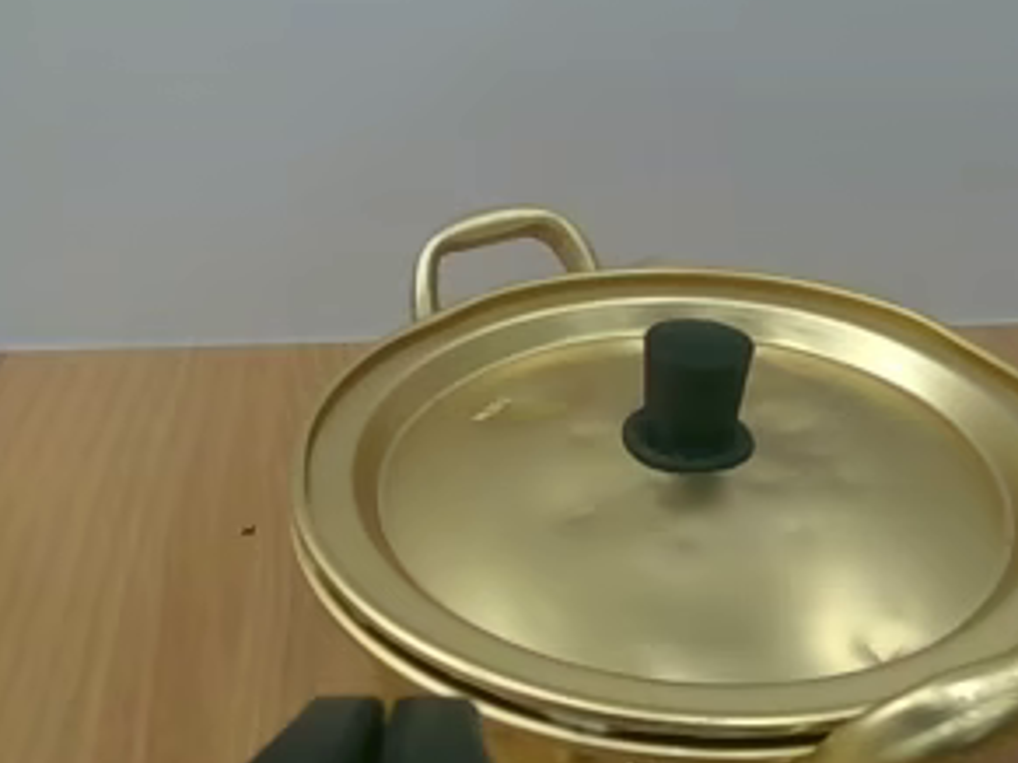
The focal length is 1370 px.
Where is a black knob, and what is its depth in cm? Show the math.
Position in the image: (694, 390)
Edges: (689, 320), (689, 474)
Apparent size = 474 - 320 = 154 px
Real size ≈ 3.1 cm
Depth = focal length * real size / apparent size = 1370 * 3.1 / 154 = 27.6 cm
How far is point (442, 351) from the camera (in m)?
0.330
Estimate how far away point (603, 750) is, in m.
0.225
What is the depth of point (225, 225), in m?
0.468
